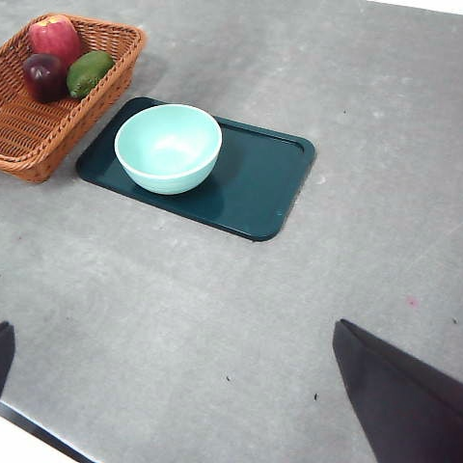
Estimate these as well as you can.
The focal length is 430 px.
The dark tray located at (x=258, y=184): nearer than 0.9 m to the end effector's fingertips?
Yes
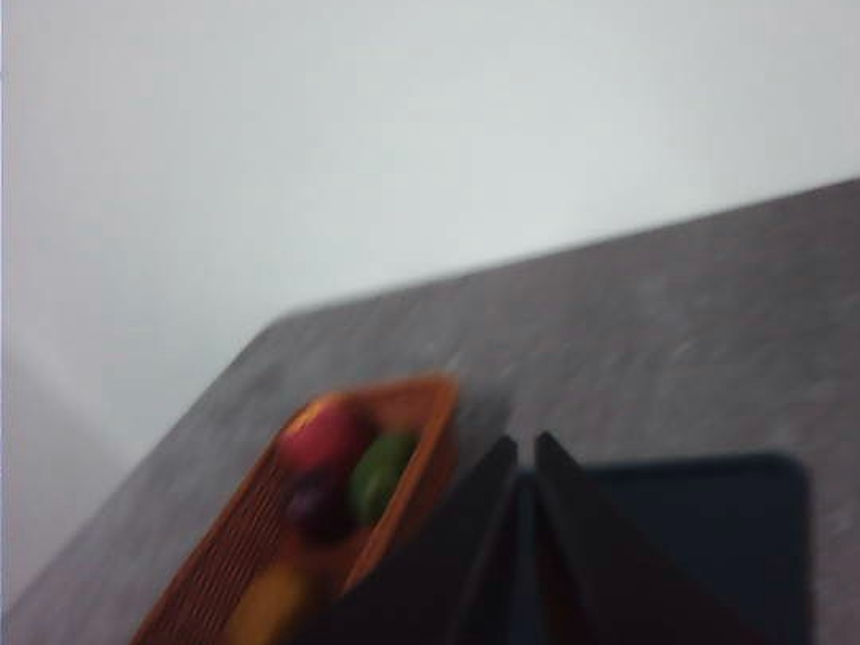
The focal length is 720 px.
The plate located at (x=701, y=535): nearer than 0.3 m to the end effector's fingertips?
No
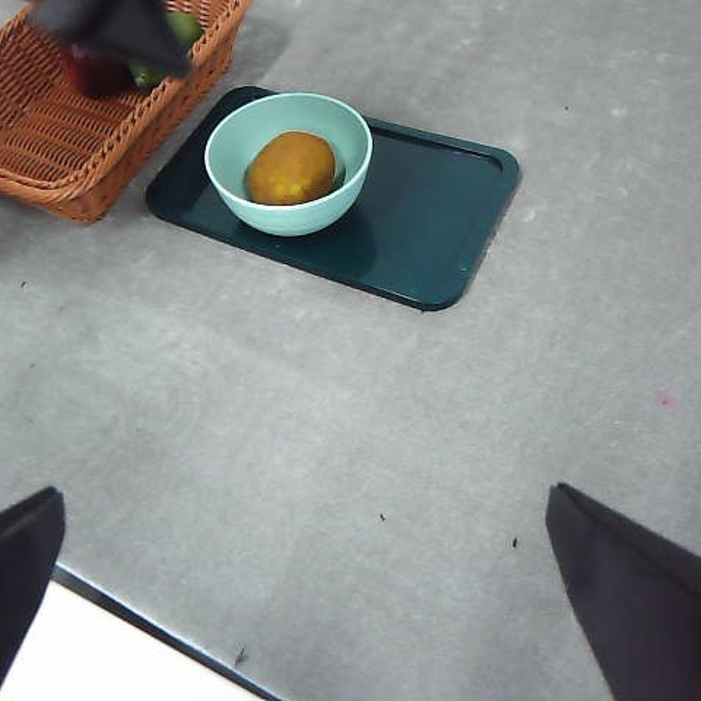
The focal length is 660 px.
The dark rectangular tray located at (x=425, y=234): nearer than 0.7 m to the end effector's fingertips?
Yes
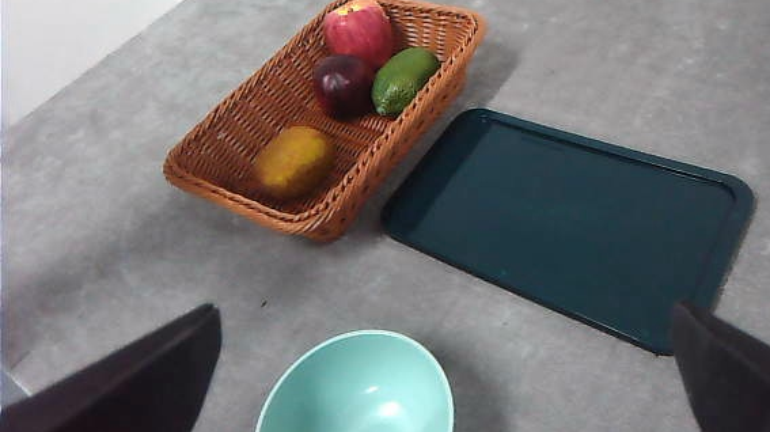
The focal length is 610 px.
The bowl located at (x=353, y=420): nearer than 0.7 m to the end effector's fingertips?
Yes
